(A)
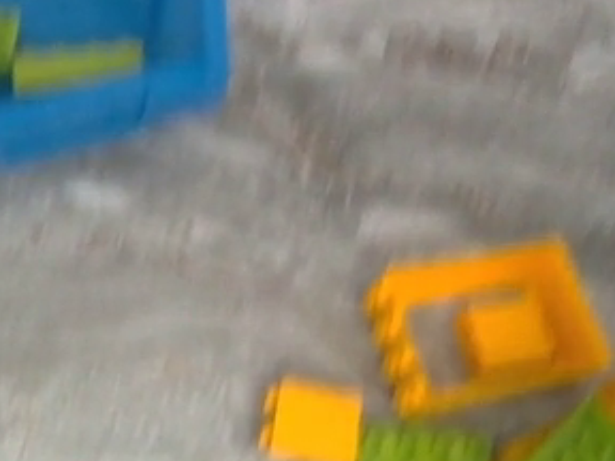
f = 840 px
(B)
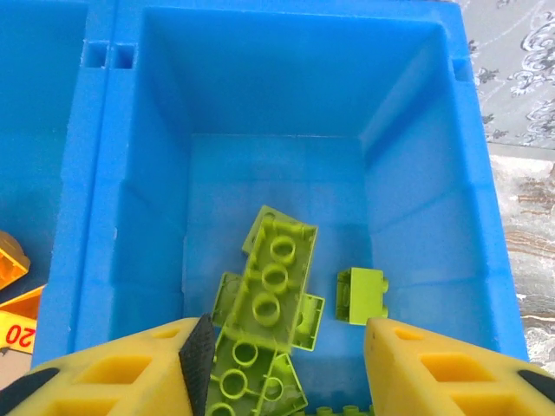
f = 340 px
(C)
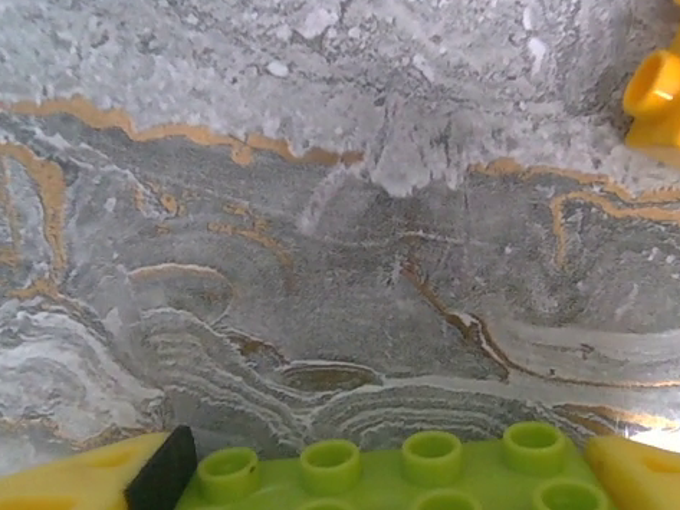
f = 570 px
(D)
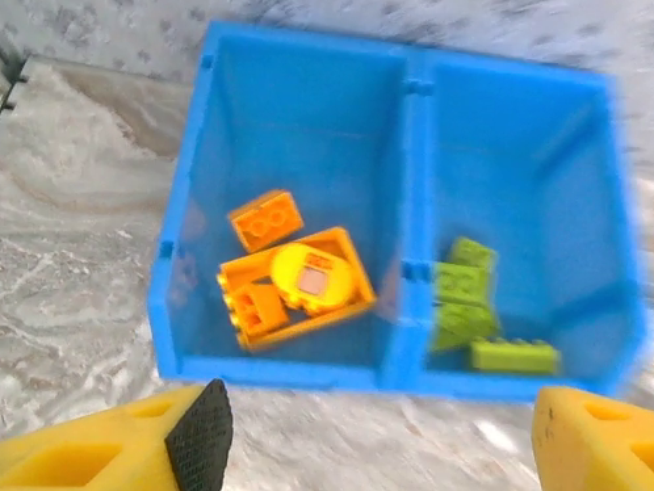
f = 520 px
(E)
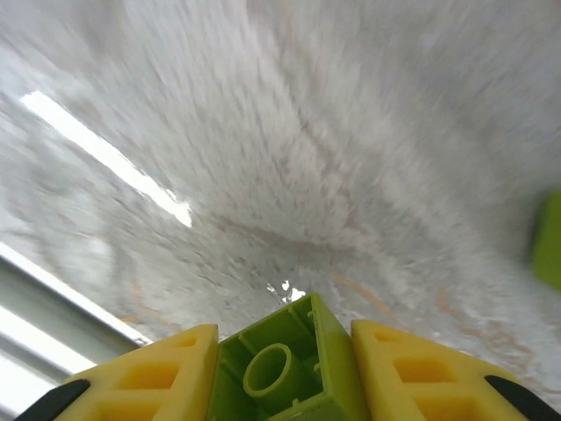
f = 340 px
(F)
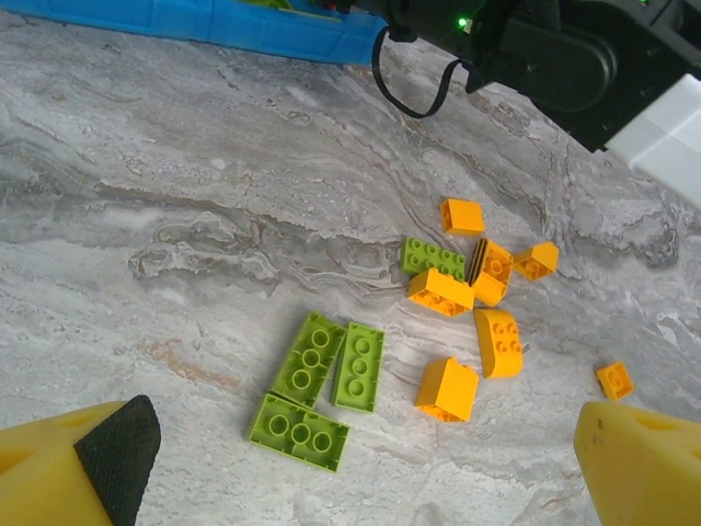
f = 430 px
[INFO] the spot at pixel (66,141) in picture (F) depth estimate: 0.305 meters.
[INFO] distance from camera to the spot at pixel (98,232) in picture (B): 0.115 meters.
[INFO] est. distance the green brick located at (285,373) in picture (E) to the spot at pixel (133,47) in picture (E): 0.099 meters.
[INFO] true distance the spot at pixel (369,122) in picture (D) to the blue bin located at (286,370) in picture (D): 0.219 meters.
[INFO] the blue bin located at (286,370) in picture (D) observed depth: 0.342 meters.
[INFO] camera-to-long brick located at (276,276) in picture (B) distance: 0.177 meters.
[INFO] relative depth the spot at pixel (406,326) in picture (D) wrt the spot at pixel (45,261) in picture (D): -0.113 meters.
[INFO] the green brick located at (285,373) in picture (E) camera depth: 0.085 meters.
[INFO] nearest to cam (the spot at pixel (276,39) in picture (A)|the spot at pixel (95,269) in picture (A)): The spot at pixel (95,269) in picture (A).
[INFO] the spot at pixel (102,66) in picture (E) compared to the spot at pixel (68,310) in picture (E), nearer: The spot at pixel (102,66) in picture (E).
